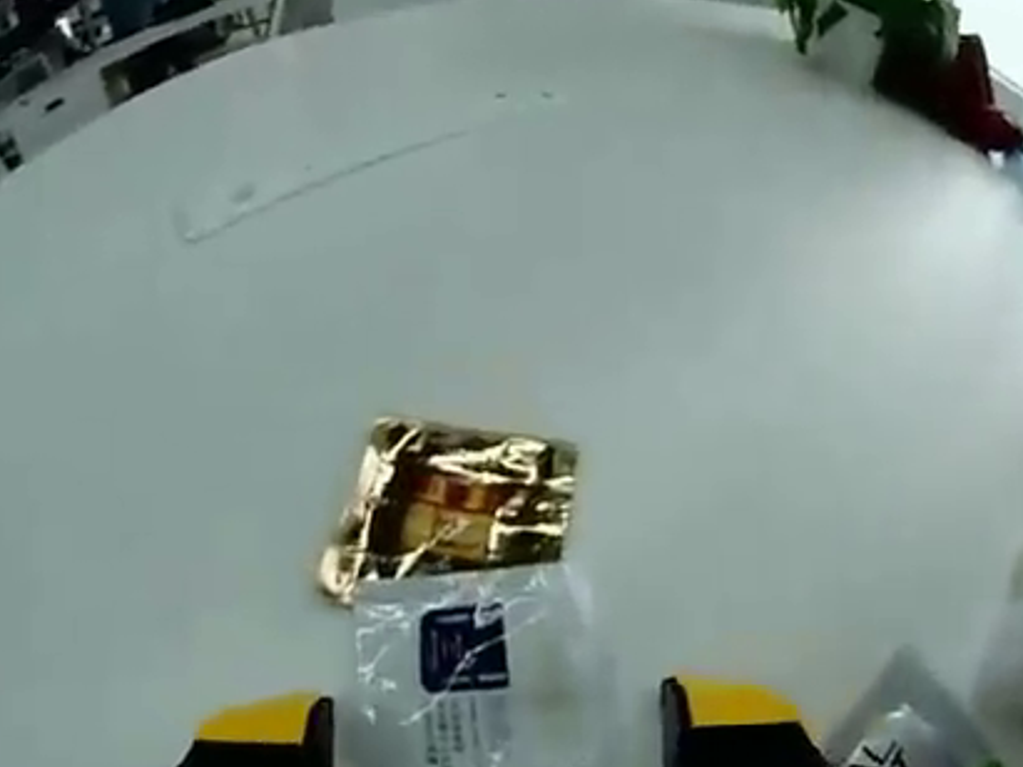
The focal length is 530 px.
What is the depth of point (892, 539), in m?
0.14
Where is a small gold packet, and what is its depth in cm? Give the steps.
Pixel: (446, 496)
Endpoints: (346, 506), (563, 537)
Size in pixels = √((563 − 346)² + (537 − 506)²) = 219 px
Physical size ≈ 6.4 cm
Depth = focal length × physical size / size in pixels = 530 × 6.4 / 219 = 15.5 cm
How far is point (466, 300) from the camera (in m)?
0.20
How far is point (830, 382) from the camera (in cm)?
17.5
